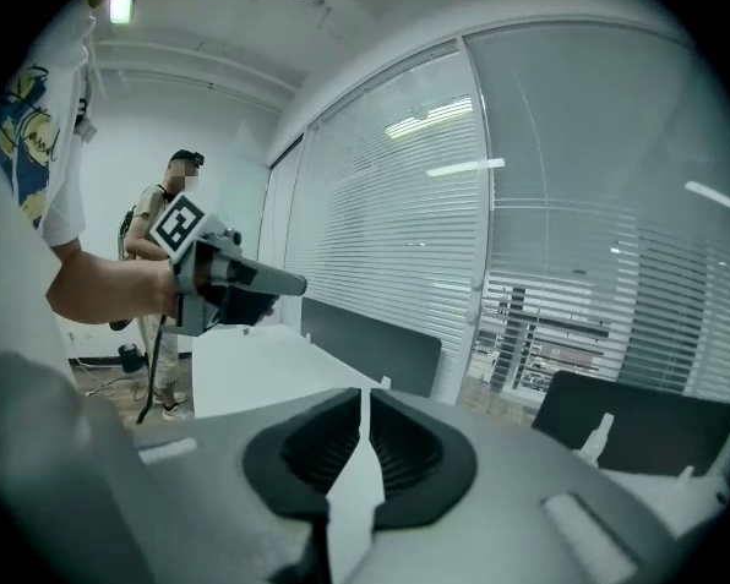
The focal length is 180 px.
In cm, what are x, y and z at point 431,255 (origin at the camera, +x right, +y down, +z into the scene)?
(22.4, -12.4, 59.6)

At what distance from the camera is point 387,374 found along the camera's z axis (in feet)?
2.144

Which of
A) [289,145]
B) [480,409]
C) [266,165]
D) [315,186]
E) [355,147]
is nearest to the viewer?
[480,409]

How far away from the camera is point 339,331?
2.756 ft

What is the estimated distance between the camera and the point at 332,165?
1008mm

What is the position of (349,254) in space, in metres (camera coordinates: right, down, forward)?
(-0.072, -0.180, 0.862)

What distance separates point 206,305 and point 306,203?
3.937 ft

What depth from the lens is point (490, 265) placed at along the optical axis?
474mm

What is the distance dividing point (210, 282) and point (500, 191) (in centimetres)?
70.3

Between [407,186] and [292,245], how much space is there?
3.060ft

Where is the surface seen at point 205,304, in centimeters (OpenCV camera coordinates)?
(-18.6, 1.3, 17.6)

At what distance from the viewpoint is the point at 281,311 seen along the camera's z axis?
53.56 inches

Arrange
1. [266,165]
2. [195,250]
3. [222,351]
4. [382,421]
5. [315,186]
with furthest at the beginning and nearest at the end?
[266,165]
[315,186]
[222,351]
[195,250]
[382,421]

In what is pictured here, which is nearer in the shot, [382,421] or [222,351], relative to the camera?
[382,421]

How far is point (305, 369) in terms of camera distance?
0.740 metres

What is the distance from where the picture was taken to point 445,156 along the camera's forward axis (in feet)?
1.816

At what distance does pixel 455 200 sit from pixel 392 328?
49.0 cm

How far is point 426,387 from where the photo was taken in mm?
550

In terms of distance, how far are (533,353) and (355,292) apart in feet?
2.243

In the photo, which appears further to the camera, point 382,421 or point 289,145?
point 289,145

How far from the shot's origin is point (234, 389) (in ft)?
1.684

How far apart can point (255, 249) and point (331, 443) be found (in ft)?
8.218

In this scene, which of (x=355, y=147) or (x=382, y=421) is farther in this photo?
(x=355, y=147)
